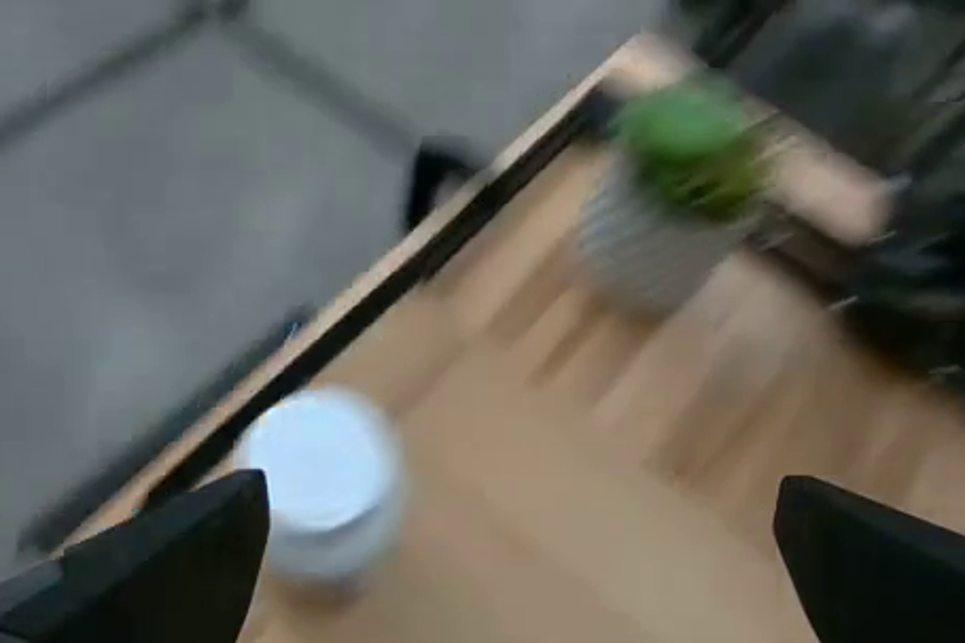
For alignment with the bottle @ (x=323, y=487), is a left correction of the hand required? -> Yes
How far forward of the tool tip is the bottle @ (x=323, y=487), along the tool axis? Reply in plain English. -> The remaining forward travel before the fingers are even with the bottle @ (x=323, y=487) is 10.8 cm.
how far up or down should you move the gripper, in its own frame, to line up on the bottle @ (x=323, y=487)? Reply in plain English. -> The up/down move of the end effector in its own frame that lines it up with the bottle @ (x=323, y=487) is 5.4 cm down.
